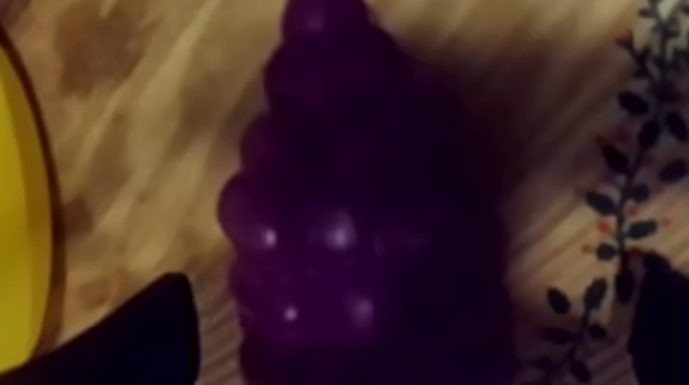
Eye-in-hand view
I need to know: is the spot at (112, 230) nearer the camera than the spot at (439, 16) is? Answer yes or no.
no
distance from camera to the spot at (292, 16) in mm? Roughly is fine. Tell me briefly.
Looks like 139 mm.
checking depth order, the spot at (633, 159) or the spot at (57, 312) nearer the camera? Answer in a sentence.
The nearer one is the spot at (633, 159).
Estimate the distance from the camera to the spot at (559, 48). In mm, please. Roughly is fine. Tell me briefly.
About 150 mm from the camera.
does the camera sit more than 85 mm from the spot at (395, 50)
Answer yes or no.
yes
